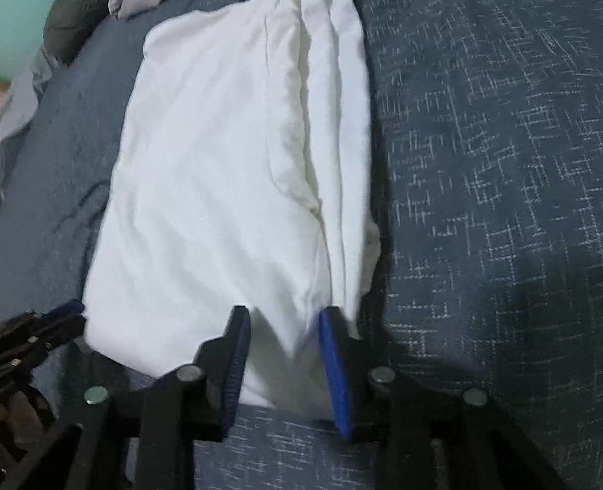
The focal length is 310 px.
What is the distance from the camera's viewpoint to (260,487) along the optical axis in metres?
0.13

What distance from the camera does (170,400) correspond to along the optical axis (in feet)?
0.22

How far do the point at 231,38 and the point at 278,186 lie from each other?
6.32 inches

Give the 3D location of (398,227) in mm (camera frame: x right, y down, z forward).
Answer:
(42, -7, 129)

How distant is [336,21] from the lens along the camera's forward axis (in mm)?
166

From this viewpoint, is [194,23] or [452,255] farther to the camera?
[194,23]

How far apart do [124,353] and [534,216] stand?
0.23 meters

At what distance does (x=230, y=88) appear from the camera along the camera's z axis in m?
0.19

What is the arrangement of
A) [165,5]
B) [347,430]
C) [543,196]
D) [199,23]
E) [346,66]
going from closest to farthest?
[347,430] → [543,196] → [346,66] → [199,23] → [165,5]

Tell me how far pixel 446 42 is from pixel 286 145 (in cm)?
11.5

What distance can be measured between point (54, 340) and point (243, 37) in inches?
11.17

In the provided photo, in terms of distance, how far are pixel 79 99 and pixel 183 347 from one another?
1.817 feet

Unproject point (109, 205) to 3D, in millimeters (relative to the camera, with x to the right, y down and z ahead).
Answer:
(-160, -32, 222)

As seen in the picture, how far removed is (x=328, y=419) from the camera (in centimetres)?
12.1

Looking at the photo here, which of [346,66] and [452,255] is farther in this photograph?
[346,66]

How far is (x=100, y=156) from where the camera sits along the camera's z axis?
11.78 inches

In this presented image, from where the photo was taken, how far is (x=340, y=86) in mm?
151

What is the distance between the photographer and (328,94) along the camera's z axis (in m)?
0.15

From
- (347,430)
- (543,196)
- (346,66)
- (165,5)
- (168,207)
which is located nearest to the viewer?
(347,430)

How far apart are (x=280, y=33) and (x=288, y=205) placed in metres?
0.12

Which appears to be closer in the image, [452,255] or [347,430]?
[347,430]

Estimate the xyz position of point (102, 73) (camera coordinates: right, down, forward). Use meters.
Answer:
(-0.342, -0.298, 0.393)

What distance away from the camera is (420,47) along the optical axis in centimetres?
14.4
